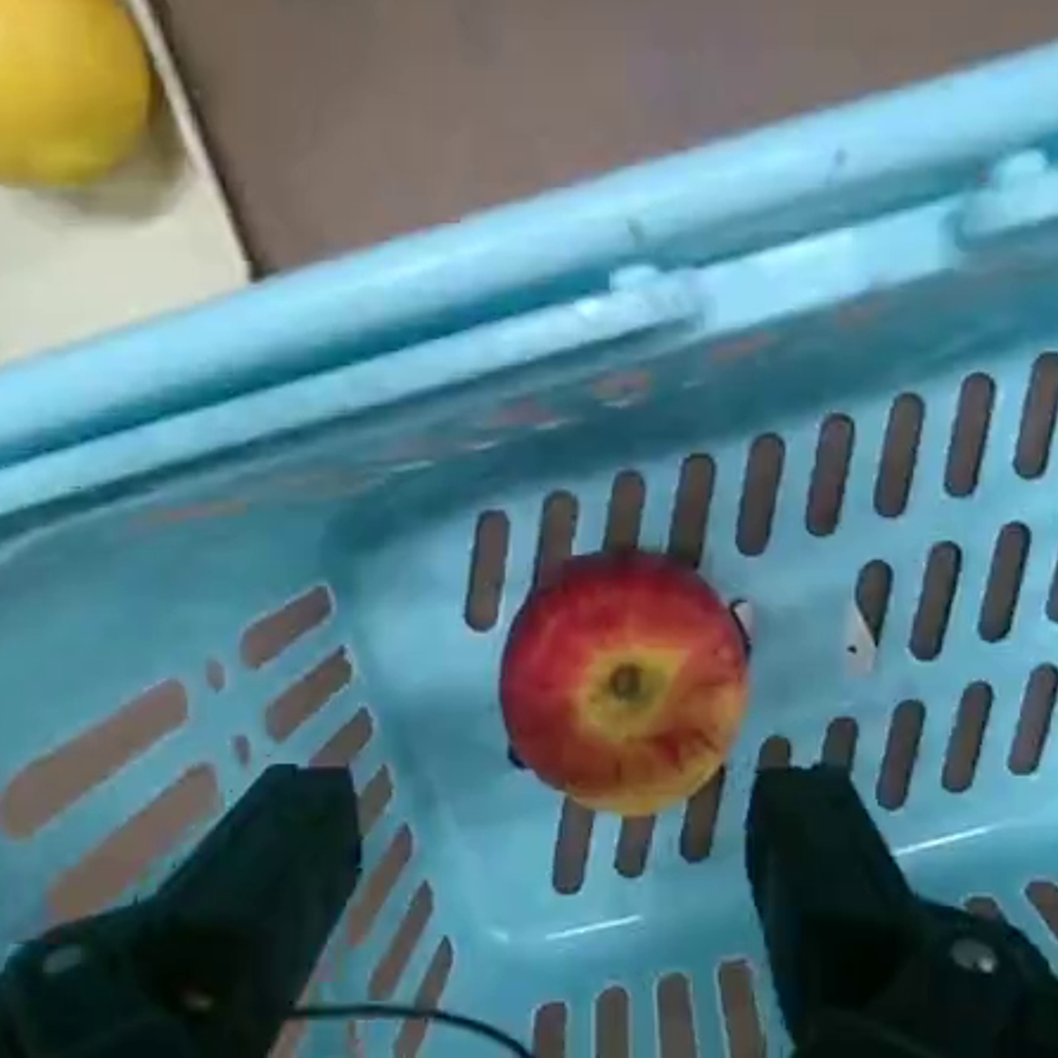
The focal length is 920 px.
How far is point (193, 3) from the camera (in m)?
0.26
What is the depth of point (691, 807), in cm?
29.7
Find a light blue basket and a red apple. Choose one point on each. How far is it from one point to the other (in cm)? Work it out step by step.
Light blue basket: at (228, 537), depth: about 21.2 cm
Red apple: at (625, 665), depth: about 23.0 cm
Gap in the image plane: about 9.8 cm
Depth gap = 23.0 - 21.2 = 1.8 cm
Total distance = sqrt(gap in the image plane^2 + depth gap^2) = sqrt(9.8^2 + 1.8^2) = 10.0 cm
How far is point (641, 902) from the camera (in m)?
0.30
